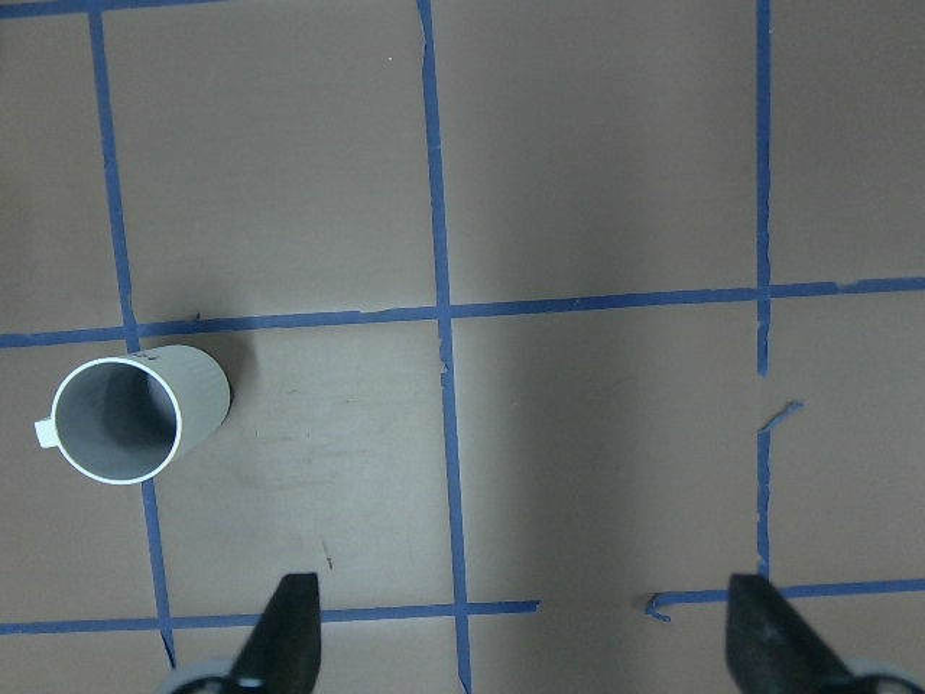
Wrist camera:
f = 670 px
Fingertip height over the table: 349 mm.
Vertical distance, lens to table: 501 mm.
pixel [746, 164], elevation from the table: 0 mm.
